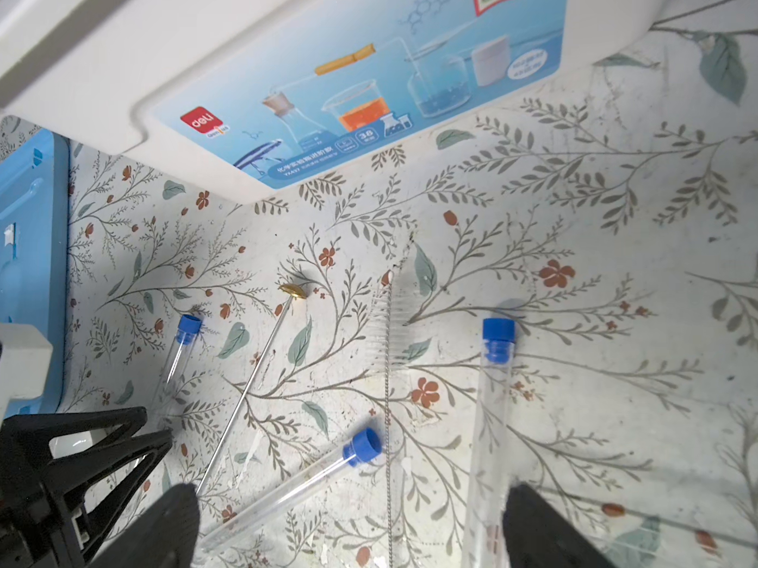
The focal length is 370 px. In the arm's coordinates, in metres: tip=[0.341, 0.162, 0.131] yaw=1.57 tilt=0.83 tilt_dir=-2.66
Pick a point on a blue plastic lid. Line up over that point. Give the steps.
Blue plastic lid: at (361, 450)
Where the gripper would land: (447, 445)
Gap right in the picture: about -0.045 m
Gap up in the picture: about -0.003 m
Picture right, in the arm's axes = (cos(yaw), sin(yaw)) = (cos(1.57), sin(1.57)) = (0.001, 1.000)
Picture up, in the arm's axes = (-sin(yaw), cos(yaw)) = (-1.000, 0.001)
Move = gap right * picture right + gap up * picture up = -0.045 * (0.001, 1.000) + (-0.003) * (-1.000, 0.001) = (0.003, -0.045) m
Goal = tip + move = (0.341, 0.162) + (0.003, -0.045) = (0.344, 0.117) m
Distance to move = sqrt(0.003^2 + (-0.045)^2) = 0.045 m
Lined up to begin with (within 0.02 m)? 0.045 >= 0.02, so no
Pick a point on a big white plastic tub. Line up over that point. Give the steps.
Big white plastic tub: at (191, 75)
Where the gripper would land: (447, 445)
Gap right in the picture: about -0.070 m
Gap up in the picture: about 0.149 m
Picture right, in the arm's axes = (cos(yaw), sin(yaw)) = (cos(1.57), sin(1.57)) = (0.001, 1.000)
Picture up, in the arm's axes = (-sin(yaw), cos(yaw)) = (-1.000, 0.001)
Move = gap right * picture right + gap up * picture up = -0.070 * (0.001, 1.000) + 0.149 * (-1.000, 0.001) = (-0.149, -0.070) m
Goal = tip + move = (0.341, 0.162) + (-0.149, -0.070) = (0.192, 0.092) m
Distance to move = sqrt((-0.149)^2 + (-0.070)^2) = 0.165 m
Lined up to begin with (within 0.02 m)? 0.165 >= 0.02, so no
